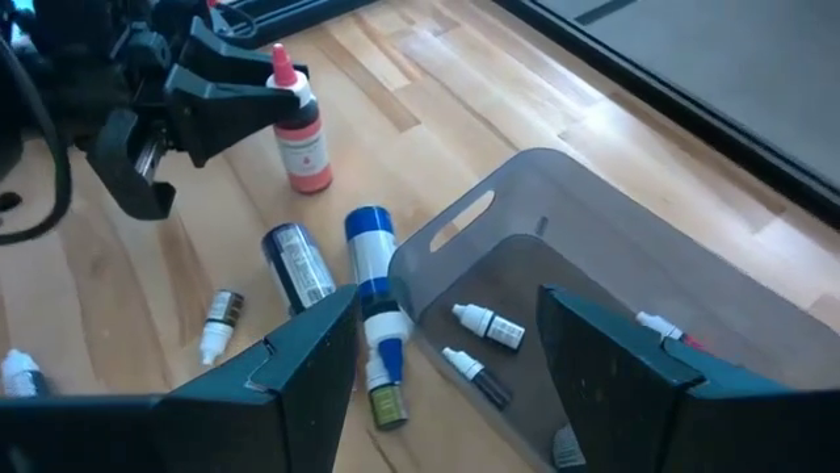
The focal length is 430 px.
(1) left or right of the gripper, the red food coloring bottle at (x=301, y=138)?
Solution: left
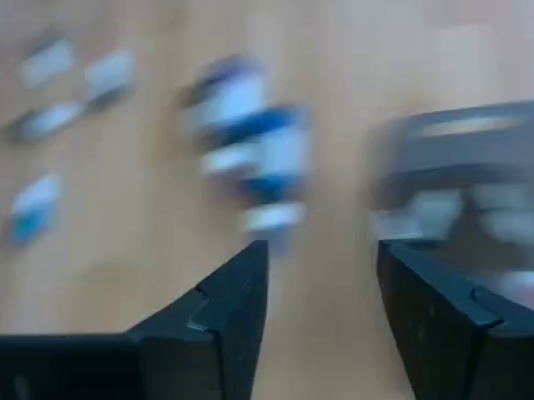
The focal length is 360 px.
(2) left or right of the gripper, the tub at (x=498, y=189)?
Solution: right
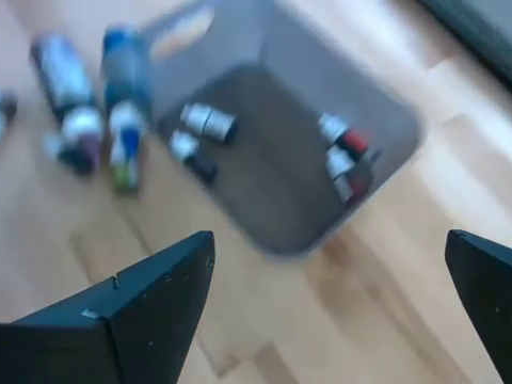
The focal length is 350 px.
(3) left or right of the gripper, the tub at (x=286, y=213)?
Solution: left
